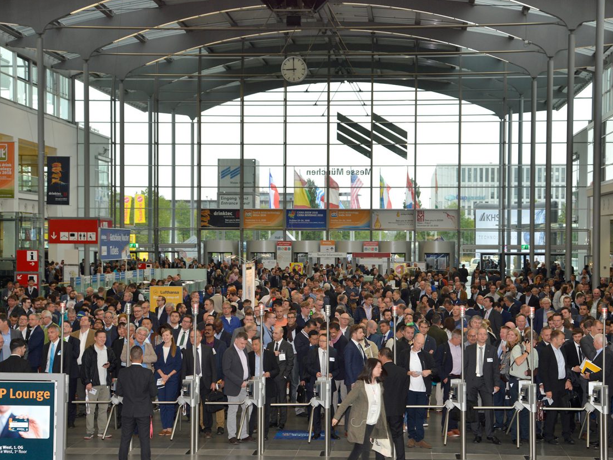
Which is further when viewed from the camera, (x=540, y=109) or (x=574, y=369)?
(x=540, y=109)

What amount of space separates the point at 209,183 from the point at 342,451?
3328 cm

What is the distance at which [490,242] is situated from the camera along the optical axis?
42698mm

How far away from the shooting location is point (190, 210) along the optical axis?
144ft

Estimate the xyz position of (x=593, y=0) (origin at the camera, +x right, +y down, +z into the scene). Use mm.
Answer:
(9843, -7879, 29127)

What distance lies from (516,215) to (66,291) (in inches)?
1087

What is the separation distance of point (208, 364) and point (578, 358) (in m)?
5.28

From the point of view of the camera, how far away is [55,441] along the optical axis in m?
6.92

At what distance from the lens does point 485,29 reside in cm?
3866

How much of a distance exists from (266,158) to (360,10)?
9.26 metres

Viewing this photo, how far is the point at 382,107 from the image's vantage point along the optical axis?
42941 millimetres

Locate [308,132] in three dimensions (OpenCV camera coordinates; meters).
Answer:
(0.09, -4.97, 43.20)

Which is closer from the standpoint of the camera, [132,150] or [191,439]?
[191,439]

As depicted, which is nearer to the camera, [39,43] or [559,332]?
[559,332]

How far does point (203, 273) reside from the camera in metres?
31.3

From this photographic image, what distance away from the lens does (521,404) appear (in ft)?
36.5

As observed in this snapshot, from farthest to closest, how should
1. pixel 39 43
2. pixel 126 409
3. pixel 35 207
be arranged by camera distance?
pixel 35 207 > pixel 39 43 > pixel 126 409

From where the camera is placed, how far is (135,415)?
392 inches

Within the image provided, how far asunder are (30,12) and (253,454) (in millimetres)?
22892

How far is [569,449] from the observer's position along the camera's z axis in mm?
11516

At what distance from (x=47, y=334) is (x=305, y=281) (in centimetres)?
1390

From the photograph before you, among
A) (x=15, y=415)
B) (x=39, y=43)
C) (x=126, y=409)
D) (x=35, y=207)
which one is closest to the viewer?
(x=15, y=415)

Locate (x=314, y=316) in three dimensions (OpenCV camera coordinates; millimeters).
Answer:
(157, 1623, 15926)
